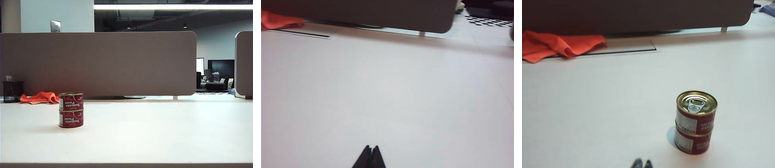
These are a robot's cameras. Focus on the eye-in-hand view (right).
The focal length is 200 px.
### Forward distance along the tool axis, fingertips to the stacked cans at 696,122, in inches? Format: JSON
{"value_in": 5.3}

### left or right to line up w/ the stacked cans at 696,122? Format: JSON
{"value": "right"}

